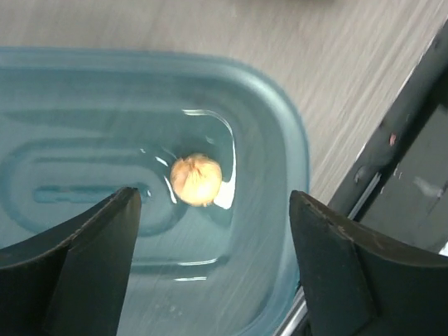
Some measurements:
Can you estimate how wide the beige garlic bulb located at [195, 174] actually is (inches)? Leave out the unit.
1.7

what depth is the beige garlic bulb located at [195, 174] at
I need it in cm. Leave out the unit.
27.1

